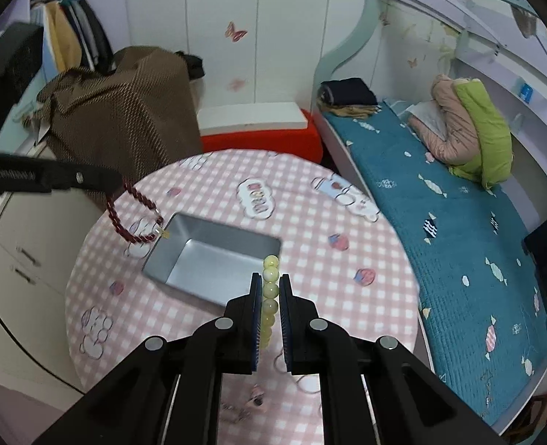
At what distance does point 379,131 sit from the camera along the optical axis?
1102mm

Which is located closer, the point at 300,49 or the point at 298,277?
the point at 298,277

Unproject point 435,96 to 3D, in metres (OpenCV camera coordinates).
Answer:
(0.982, -0.760, 0.950)

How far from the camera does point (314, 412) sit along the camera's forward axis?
0.618 feet

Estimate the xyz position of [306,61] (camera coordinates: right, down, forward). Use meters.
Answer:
(0.205, -0.984, 1.123)

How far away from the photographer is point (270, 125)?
115.4cm

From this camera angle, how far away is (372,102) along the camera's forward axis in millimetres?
1105

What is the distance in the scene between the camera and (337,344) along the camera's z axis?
2.50 inches

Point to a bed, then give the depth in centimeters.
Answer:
[435,213], 75.4 centimeters

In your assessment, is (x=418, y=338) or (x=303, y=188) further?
(x=418, y=338)

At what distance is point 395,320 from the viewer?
256 millimetres

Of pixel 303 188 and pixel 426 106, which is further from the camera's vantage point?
pixel 426 106

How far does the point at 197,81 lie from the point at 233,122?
39.2cm

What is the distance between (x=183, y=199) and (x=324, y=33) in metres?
1.318

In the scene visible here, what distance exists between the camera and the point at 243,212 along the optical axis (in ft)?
1.187

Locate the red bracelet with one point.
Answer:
[133,220]

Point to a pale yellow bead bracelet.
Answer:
(270, 290)

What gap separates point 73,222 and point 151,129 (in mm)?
560

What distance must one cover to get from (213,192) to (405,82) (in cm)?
167.4

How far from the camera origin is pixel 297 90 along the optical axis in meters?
1.284
